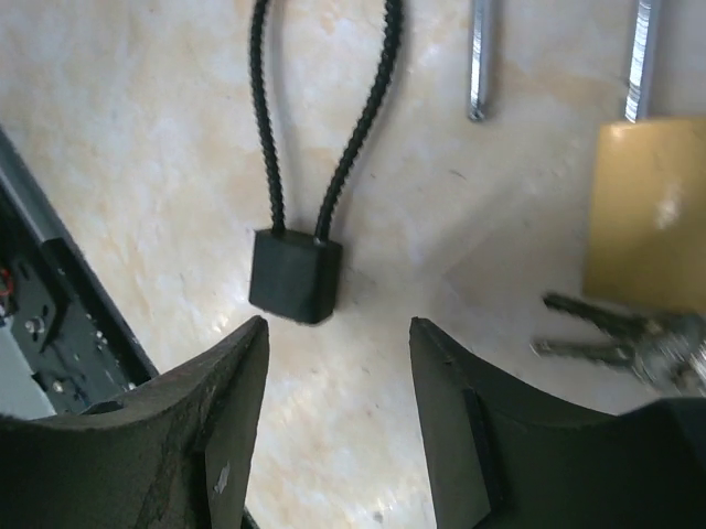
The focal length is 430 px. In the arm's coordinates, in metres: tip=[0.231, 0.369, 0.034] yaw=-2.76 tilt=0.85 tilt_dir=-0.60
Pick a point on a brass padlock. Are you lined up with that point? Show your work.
Brass padlock: at (645, 261)
Going straight down, the gripper lands at: (373, 310)
Error right in the image ≈ 0.084 m
Error up in the image ≈ 0.031 m
Image right, in the arm's axes = (cos(yaw), sin(yaw)) = (cos(-2.76), sin(-2.76)) = (-0.928, -0.372)
Image up, in the arm's axes = (-sin(yaw), cos(yaw)) = (0.372, -0.928)
Move = error right · image right + error up · image up = 0.084 · (-0.928, -0.372) + 0.031 · (0.372, -0.928) = (-0.066, -0.060) m
New position = tip + move = (0.231, 0.369) + (-0.066, -0.060) = (0.165, 0.309) m
Length of the move = √((-0.066)² + (-0.060)²) = 0.089 m
Lined up (within 0.02 m)? 0.089 ≥ 0.02, so no
